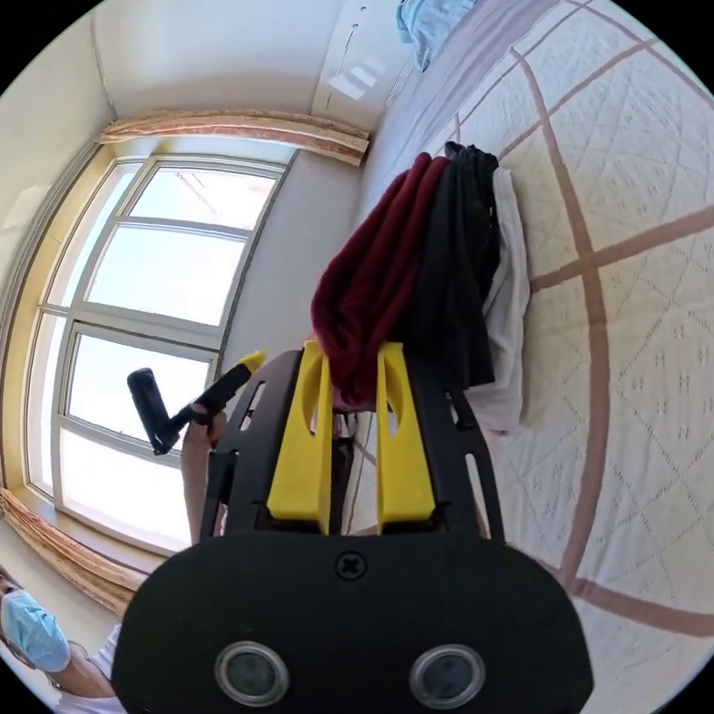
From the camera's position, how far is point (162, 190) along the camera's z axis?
1.250m

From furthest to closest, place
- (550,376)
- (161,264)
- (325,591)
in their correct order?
(161,264) > (550,376) > (325,591)

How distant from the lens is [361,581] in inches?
1.52

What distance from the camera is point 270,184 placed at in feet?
4.689

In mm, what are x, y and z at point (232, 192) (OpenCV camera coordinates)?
(-818, -1103, 1375)

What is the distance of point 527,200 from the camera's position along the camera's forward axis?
195 mm

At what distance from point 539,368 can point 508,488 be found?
10.1 cm

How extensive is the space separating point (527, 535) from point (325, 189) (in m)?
1.603

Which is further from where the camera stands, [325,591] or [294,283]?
[294,283]

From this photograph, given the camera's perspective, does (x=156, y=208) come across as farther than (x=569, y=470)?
Yes

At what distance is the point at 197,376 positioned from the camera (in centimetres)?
123.5

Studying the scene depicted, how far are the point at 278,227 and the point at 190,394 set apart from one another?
101.7 cm

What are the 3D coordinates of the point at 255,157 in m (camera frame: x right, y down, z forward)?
(-0.681, -1.366, 1.342)

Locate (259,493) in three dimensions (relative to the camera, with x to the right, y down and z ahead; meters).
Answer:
(-0.027, 0.037, 0.059)

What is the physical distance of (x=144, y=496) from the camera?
3.467 feet

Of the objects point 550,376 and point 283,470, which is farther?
point 550,376

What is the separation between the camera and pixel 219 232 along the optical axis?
131.0 cm

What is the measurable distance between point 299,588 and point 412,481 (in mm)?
40

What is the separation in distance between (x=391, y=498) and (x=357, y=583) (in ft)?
0.082

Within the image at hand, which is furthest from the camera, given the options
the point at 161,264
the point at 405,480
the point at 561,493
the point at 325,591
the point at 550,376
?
the point at 161,264

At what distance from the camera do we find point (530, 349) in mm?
182

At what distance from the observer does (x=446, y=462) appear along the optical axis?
0.221 feet

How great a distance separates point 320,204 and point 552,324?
1408 millimetres
